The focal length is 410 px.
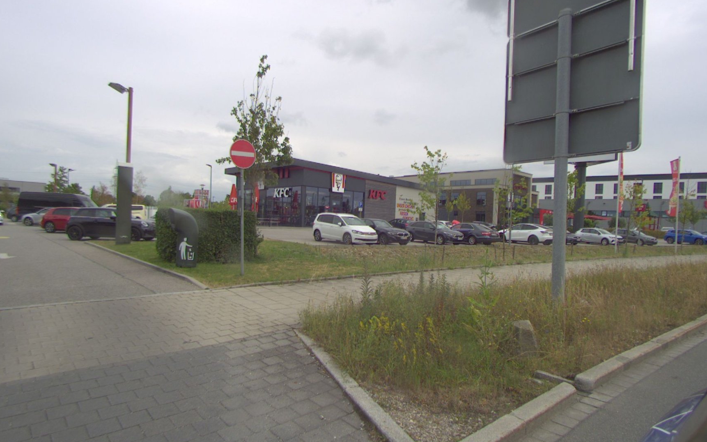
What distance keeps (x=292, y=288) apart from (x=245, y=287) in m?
0.89

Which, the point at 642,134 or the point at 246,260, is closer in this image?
the point at 642,134

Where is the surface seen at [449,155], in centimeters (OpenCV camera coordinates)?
(420, -278, 1814)

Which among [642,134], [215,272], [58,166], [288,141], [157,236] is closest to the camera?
[642,134]

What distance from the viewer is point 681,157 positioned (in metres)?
29.9

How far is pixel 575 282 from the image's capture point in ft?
32.2

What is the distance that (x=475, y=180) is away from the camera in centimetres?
6851

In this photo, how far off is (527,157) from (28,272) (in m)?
10.5

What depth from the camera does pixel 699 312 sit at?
6.80 metres

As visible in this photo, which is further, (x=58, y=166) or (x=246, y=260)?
(x=58, y=166)

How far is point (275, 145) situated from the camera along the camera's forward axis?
13.7 m

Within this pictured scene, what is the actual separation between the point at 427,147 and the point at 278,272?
10830 millimetres

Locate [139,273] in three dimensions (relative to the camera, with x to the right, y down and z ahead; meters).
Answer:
(-4.63, 1.09, 8.63)

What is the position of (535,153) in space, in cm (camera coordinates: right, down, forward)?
(369, -131, 844)

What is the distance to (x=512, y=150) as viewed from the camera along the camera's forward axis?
349 inches

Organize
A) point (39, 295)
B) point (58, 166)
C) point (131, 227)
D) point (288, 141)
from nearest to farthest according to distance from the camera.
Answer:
point (39, 295) < point (288, 141) < point (131, 227) < point (58, 166)

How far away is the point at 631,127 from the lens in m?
7.15

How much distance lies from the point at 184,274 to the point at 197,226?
2.65 m

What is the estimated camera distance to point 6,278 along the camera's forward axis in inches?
294

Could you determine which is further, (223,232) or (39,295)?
(223,232)

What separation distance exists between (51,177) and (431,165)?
163 ft

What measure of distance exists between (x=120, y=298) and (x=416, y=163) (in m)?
13.8

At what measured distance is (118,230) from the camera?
14.8 metres
